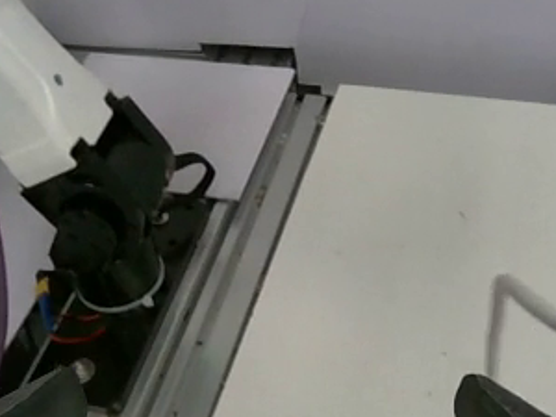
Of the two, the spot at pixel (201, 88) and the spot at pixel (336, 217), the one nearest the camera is the spot at pixel (336, 217).
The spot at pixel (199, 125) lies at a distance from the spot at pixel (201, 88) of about 0.059m.
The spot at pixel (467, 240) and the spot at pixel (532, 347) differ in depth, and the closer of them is the spot at pixel (532, 347).
